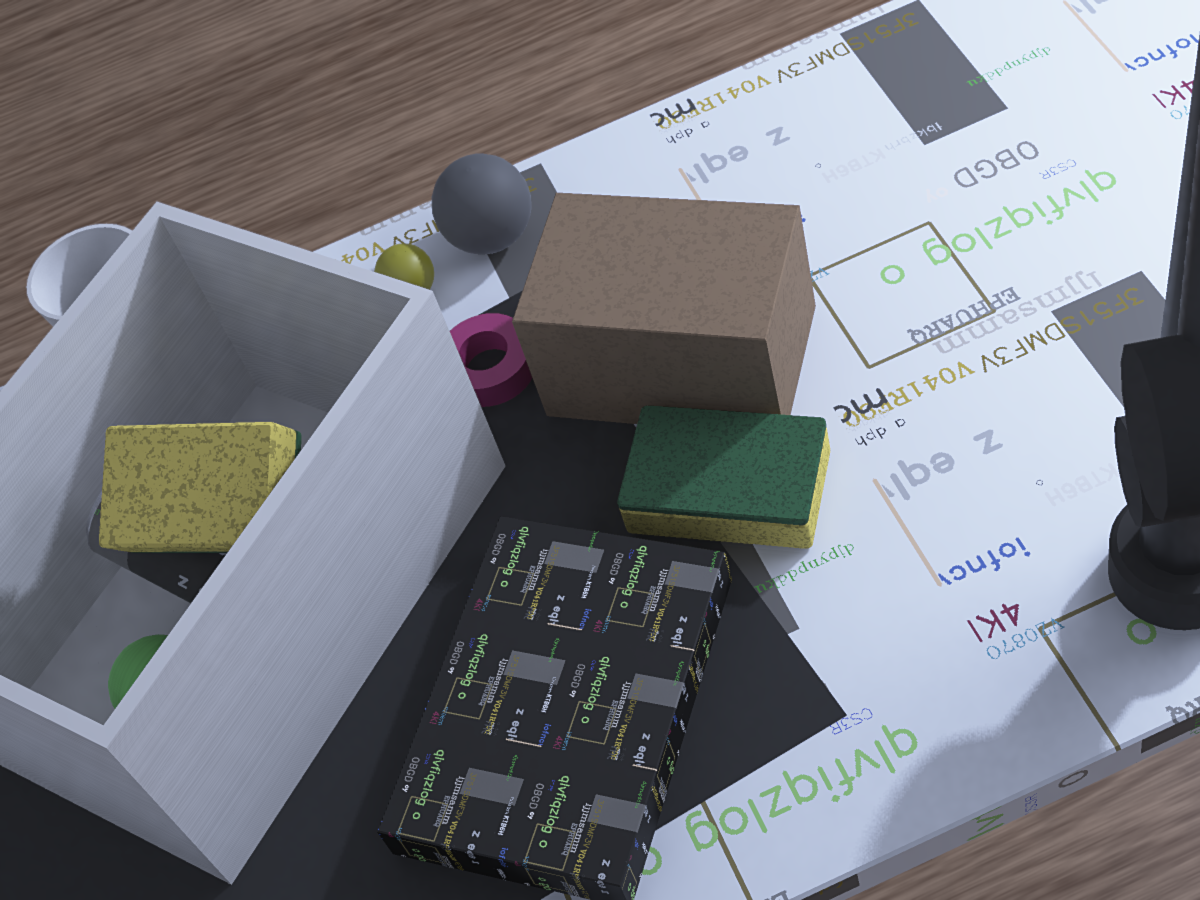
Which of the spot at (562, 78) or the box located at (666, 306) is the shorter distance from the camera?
box located at (666, 306)
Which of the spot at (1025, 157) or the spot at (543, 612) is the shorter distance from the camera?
spot at (543, 612)
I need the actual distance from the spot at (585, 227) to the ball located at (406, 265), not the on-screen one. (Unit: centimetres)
15.1
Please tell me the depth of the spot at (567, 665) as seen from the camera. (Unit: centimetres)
102.6
